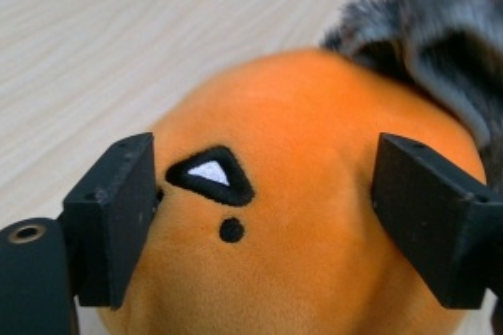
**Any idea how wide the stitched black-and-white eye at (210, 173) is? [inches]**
My estimate is 0.6 in.

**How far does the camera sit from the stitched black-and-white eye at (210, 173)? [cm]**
Estimated at 9.8 cm.

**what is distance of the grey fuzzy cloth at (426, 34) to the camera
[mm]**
The grey fuzzy cloth at (426, 34) sits about 111 mm away.

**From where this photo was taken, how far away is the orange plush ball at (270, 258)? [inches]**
Close to 4.2 in.

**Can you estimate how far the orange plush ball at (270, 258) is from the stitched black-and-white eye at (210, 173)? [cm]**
~3.3 cm

